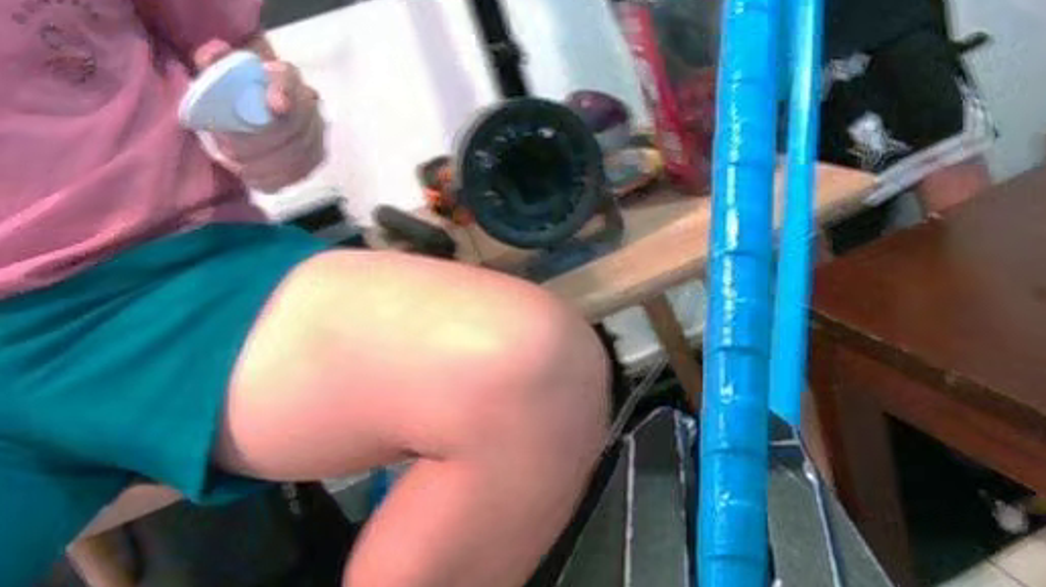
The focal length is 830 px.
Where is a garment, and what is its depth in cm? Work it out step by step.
Pixel: (112, 358)
Endpoints: (93, 267), (181, 492)
Apparent span = √((181 − 93)² + (492 − 267)²) = 242 px
True span ≈ 18.9 cm
Depth = focal length × true span ÷ apparent span = 830 × 18.9 ÷ 242 = 64.8 cm
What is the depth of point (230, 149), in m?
0.587
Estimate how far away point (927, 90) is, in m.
1.040
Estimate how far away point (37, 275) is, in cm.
60.8
